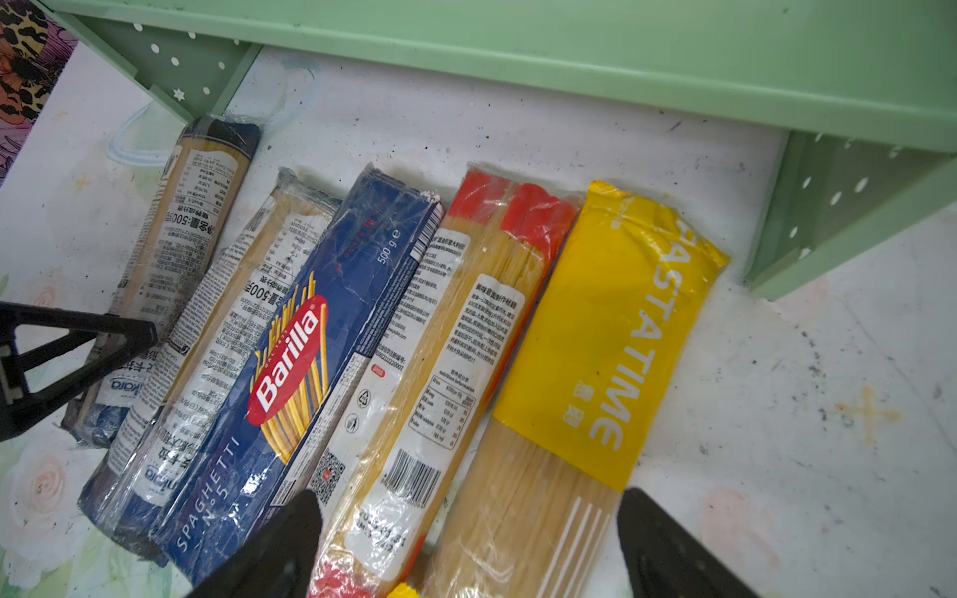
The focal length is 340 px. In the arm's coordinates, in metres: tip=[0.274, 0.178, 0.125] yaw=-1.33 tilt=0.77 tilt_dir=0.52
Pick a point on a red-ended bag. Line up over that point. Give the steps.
Red-ended bag: pixel (466, 337)
Going straight down, the gripper lands at: (508, 464)
Gap right in the image ≈ -0.021 m
Gap up in the image ≈ 0.064 m
Image right, in the arm's axes = (cos(yaw), sin(yaw)) = (cos(-1.33), sin(-1.33)) = (0.238, -0.971)
Image up, in the arm's axes = (-sin(yaw), cos(yaw)) = (0.971, 0.238)
Move = gap right × image right + gap up × image up = -0.021 × (0.238, -0.971) + 0.064 × (0.971, 0.238) = (0.057, 0.036) m
New position = tip + move = (0.274, 0.178) + (0.057, 0.036) = (0.331, 0.214) m
Length of the move = √(0.057² + 0.036²) = 0.067 m
Lined up before the move (within 0.02 m)? 0.067 ≥ 0.02, so no
